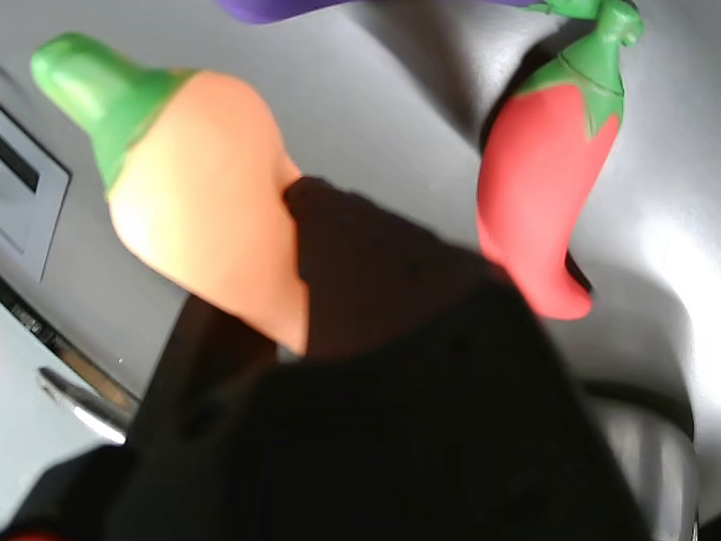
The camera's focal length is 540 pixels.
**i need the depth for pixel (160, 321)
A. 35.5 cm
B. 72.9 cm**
A.

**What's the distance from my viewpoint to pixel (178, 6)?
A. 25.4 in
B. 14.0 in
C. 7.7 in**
C.

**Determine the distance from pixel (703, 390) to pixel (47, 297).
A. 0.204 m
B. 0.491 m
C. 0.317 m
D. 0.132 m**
B.

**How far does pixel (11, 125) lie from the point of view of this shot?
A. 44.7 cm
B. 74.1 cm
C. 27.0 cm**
C.

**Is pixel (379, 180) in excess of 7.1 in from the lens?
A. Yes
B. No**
A.

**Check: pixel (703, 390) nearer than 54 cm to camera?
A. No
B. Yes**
B.

